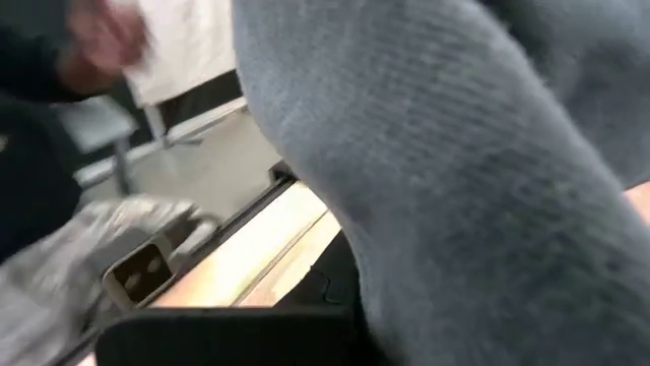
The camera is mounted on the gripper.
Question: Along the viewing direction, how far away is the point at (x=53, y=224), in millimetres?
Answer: The estimated depth of the point at (x=53, y=224) from the camera is 504 millimetres.

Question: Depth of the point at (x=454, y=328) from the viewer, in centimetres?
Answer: In camera coordinates, the point at (x=454, y=328) has a depth of 4.5 centimetres.

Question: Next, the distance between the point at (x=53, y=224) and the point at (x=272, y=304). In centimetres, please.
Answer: Taking depth into account, the point at (x=53, y=224) and the point at (x=272, y=304) are 46.3 centimetres apart.

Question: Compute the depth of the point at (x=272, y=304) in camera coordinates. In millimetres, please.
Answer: The point at (x=272, y=304) has a depth from the camera of 248 millimetres.

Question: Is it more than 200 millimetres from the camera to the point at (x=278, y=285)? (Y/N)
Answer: Y

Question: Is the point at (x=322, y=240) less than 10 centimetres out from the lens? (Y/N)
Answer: N

